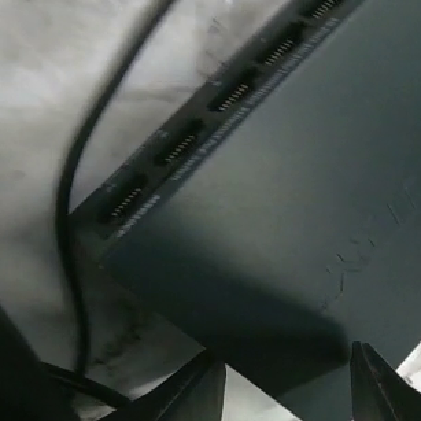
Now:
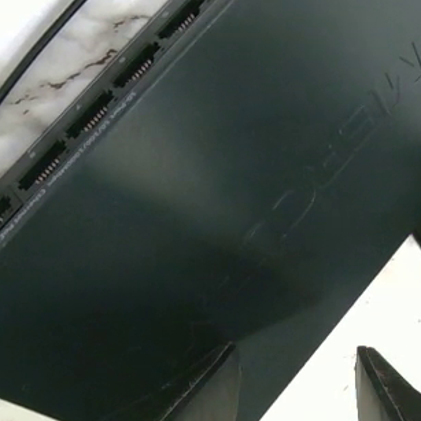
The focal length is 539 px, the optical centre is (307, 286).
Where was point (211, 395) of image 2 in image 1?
on the gripper
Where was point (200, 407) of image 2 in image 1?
on the gripper
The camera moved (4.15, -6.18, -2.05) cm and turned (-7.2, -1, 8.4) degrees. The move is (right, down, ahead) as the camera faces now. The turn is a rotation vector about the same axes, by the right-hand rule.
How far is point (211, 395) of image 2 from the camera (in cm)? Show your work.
Same point in image 1: it moves with the camera, so can't triangulate
Estimated depth: about 12.5 cm
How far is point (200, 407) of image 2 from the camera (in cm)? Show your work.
Same point in image 1: it moves with the camera, so can't triangulate
Estimated depth: about 11.4 cm
